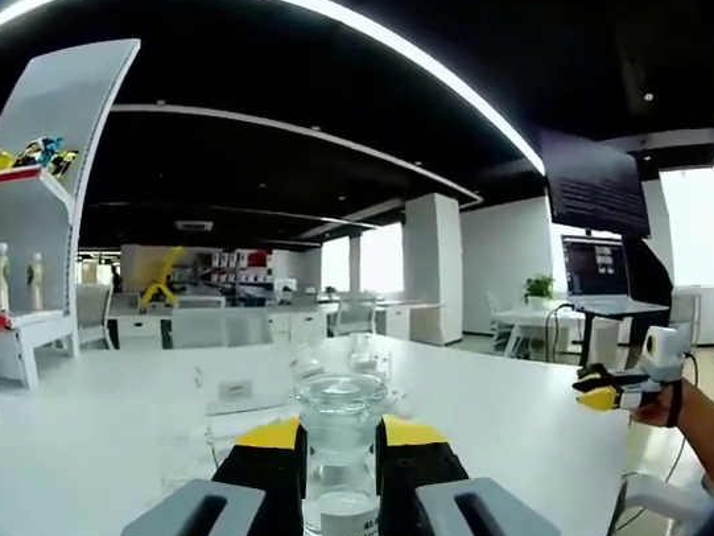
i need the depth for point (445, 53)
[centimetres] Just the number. 176.8
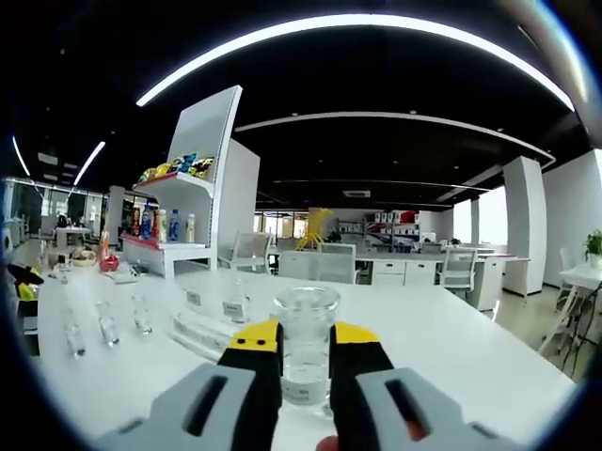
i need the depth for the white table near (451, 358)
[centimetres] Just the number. 27.2
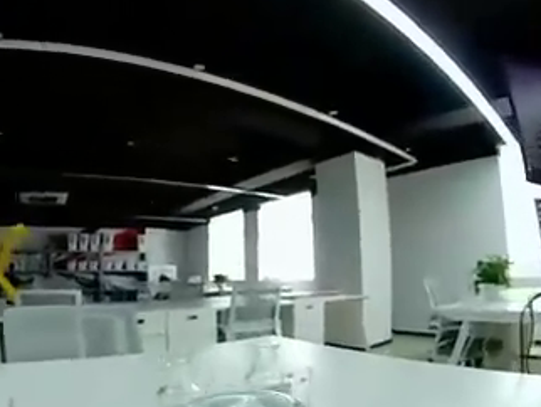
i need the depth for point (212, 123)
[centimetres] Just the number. 398.4
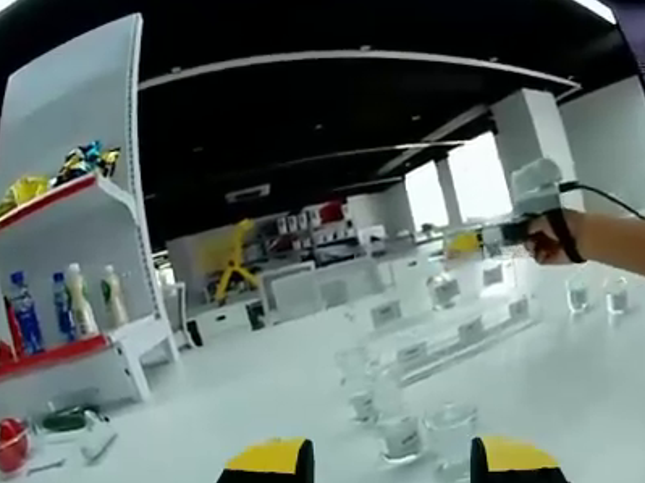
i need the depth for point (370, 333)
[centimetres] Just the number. 50.8
